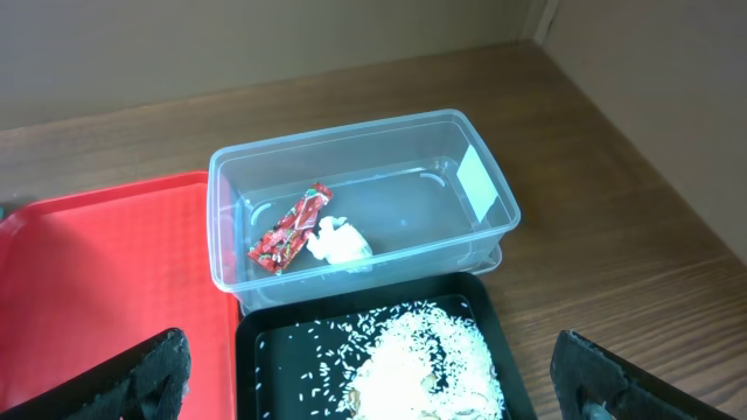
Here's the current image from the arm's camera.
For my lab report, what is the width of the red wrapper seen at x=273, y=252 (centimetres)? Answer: Approximately 4.0 centimetres.
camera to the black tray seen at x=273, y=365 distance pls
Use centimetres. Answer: Approximately 39.9 centimetres.
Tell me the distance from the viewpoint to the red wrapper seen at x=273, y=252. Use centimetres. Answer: Approximately 45.6 centimetres.
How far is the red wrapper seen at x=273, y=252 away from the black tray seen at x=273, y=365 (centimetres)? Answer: Approximately 12.8 centimetres.
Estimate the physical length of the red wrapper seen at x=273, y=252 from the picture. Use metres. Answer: Approximately 0.129 metres.
